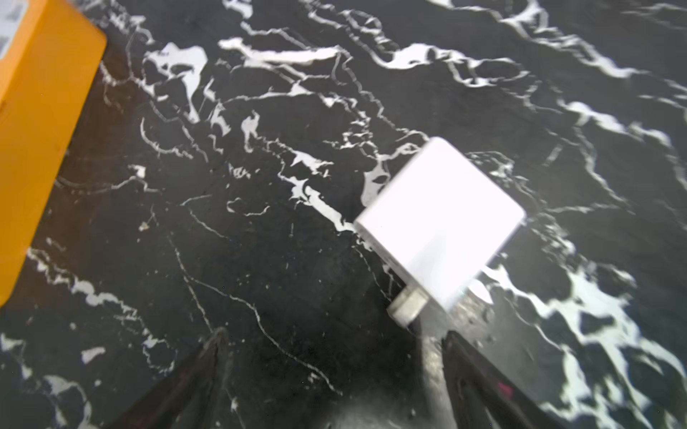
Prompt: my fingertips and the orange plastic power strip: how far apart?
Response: 205 mm

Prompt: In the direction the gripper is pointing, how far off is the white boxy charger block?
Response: 22 mm

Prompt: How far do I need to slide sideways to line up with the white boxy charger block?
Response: 42 mm right

